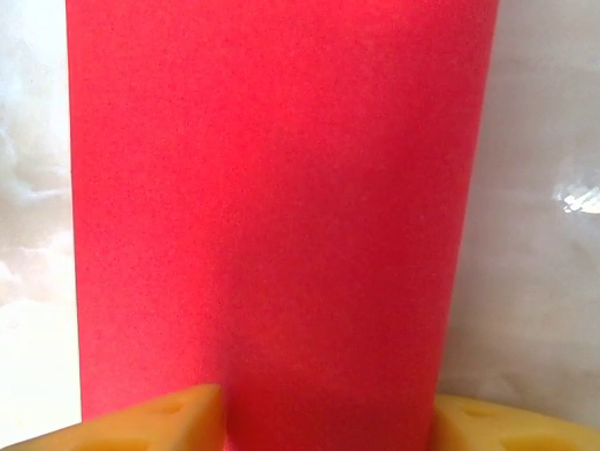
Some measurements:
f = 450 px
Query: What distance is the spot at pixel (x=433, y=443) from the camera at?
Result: Roughly 8.3 cm
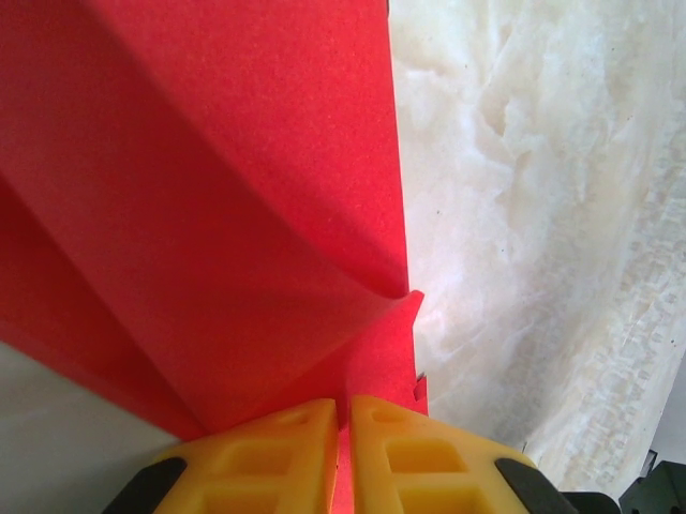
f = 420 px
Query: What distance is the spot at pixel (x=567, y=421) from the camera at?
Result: Roughly 23.1 cm
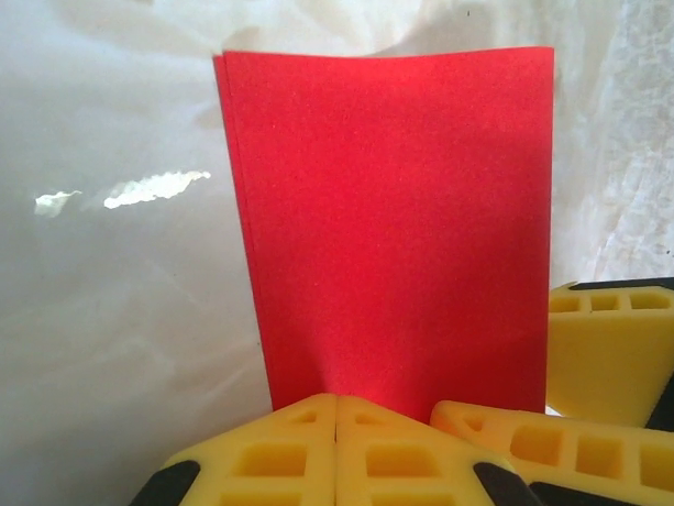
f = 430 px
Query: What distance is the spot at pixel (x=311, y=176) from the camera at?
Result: Roughly 8.4 cm
